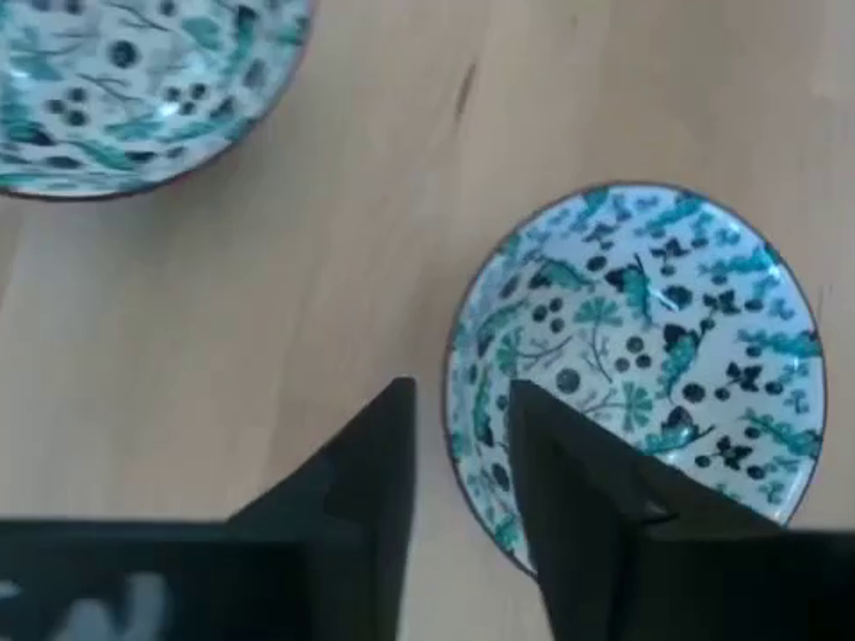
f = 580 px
gap fingertips the top patterned bowl @ (154, 91) - 5.4 inches
